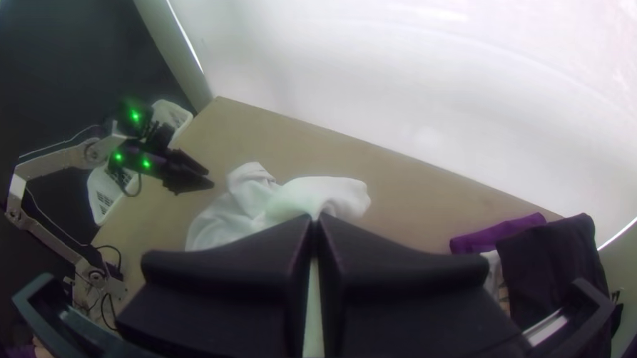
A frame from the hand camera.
Input: Check if point (413, 103) is closer to camera than point (242, 33). True or false?
Output: true
Input: Looking at this photo, would you say point (461, 147) is nearer to the camera than point (215, 153)? True or false?
Output: true
Input: please estimate depth for point (285, 73)
Use inches.
Output: 27.9
Input: Is point (143, 88) more in the foreground than point (374, 130)? True or false?
Output: false
